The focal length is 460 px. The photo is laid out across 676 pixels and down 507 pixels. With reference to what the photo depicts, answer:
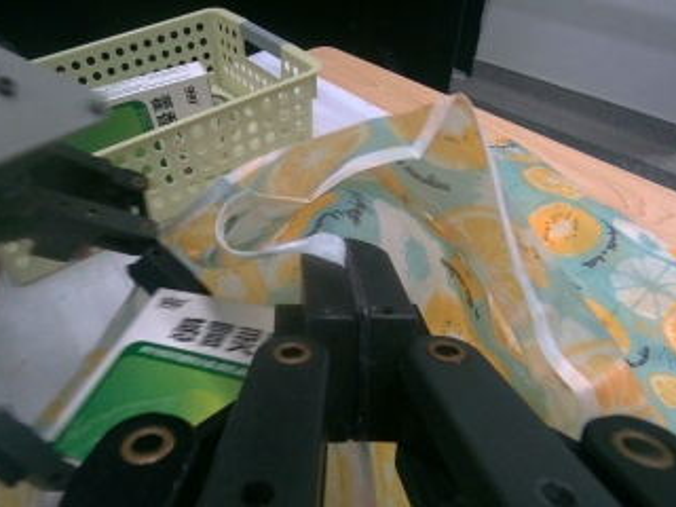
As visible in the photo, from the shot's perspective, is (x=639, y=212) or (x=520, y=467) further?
(x=639, y=212)

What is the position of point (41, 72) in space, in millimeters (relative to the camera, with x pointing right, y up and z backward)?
(-88, 53, -128)

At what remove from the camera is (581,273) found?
1.025 feet

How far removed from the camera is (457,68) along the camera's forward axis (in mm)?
1961

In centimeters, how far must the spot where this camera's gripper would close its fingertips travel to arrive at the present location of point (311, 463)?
6.5

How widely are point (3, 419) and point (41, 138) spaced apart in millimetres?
89

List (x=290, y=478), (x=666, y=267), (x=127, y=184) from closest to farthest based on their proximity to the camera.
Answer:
(x=290, y=478), (x=127, y=184), (x=666, y=267)

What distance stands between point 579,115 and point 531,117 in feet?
0.531

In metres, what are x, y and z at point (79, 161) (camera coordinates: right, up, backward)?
(-0.107, 0.038, -0.181)

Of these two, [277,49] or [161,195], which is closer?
[161,195]

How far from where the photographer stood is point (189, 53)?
49.3 centimetres

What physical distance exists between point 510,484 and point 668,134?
5.920 feet

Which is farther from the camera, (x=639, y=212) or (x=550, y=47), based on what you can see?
(x=550, y=47)

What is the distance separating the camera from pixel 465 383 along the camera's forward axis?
6.6cm

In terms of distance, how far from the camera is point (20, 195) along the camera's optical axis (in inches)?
6.35

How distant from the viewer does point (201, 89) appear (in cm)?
35.2

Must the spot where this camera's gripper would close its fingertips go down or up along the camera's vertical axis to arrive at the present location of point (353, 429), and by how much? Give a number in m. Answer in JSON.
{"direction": "down", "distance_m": 0.025}

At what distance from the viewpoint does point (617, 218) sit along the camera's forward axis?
1.094 ft

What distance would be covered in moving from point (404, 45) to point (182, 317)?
5.026ft

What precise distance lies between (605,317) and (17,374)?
1.197 feet

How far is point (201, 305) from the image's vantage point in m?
0.185

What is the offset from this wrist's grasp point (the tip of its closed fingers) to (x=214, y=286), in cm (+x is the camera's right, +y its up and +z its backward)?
(-5.3, -0.8, -8.3)

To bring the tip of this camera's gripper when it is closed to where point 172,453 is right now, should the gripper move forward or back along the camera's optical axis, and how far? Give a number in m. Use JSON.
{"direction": "back", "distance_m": 0.059}

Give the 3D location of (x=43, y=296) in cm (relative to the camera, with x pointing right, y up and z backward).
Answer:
(-21.4, -3.2, -31.5)

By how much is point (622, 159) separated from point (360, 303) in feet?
5.500

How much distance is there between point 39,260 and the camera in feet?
1.043

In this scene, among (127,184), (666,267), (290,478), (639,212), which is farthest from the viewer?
(639,212)
